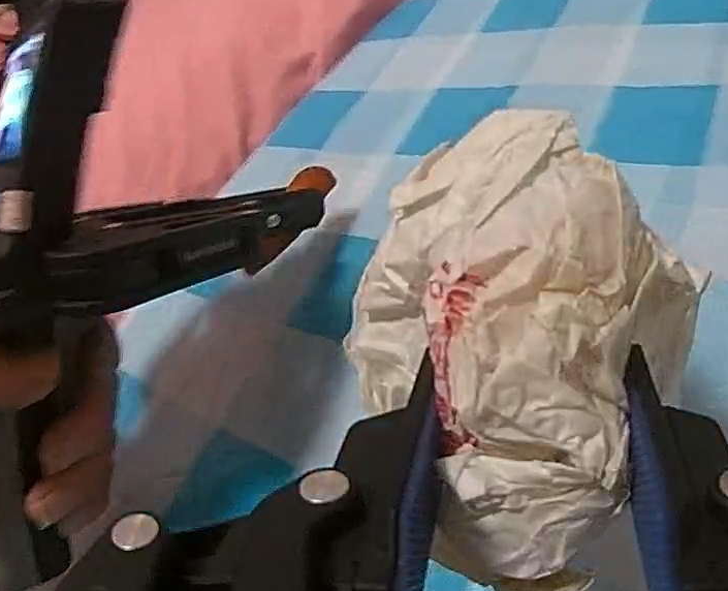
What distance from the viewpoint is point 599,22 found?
0.327m

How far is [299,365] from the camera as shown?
0.278 meters

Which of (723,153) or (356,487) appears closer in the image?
(356,487)

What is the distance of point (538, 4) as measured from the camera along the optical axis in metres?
0.369

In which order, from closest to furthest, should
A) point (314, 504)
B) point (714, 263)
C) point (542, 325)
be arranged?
point (314, 504)
point (542, 325)
point (714, 263)

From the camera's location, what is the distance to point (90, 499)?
22.0 cm

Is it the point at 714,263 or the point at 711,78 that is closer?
the point at 714,263

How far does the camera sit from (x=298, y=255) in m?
0.326

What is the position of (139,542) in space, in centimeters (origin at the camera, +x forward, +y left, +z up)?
(7.4, 3.0, -3.2)

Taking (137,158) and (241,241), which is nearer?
(241,241)

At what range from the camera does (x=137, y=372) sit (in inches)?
13.06

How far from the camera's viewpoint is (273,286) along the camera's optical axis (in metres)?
0.320

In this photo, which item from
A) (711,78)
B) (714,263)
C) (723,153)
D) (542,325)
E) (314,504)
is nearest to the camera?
(314,504)

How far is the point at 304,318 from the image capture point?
295mm

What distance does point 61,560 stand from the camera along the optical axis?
0.215 metres

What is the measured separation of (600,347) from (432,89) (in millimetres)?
292

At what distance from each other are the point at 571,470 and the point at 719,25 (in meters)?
0.291

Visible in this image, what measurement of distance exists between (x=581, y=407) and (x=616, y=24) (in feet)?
0.982

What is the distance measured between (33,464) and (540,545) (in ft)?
0.610

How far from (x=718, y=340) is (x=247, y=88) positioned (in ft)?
1.187

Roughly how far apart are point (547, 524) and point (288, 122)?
0.367 m

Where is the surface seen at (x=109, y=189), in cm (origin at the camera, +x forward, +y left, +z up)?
(41.7, 18.1, 6.6)

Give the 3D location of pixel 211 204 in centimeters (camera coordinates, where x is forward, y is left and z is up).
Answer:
(23.9, 6.0, 3.3)
